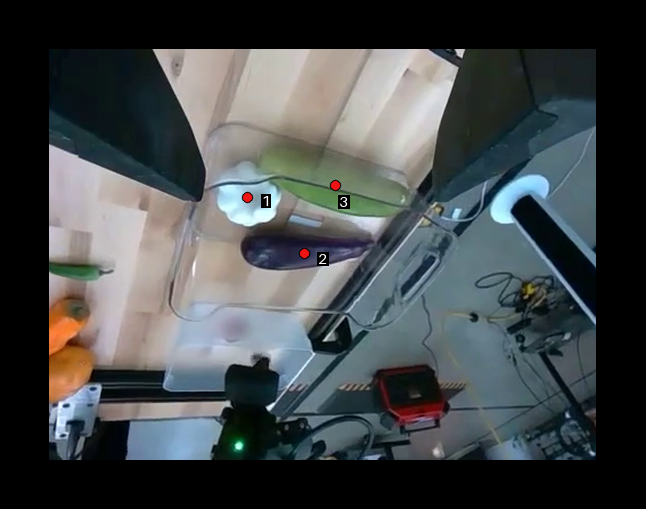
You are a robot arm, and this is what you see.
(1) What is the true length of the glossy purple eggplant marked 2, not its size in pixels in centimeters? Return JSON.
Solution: {"result_cm": 15.6}
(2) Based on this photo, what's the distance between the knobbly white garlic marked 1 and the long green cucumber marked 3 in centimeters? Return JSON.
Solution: {"result_cm": 8.3}
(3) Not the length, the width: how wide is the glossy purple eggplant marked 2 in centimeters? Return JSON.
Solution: {"result_cm": 3.9}
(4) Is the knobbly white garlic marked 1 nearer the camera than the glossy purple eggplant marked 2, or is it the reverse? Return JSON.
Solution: {"result": "knobbly white garlic"}
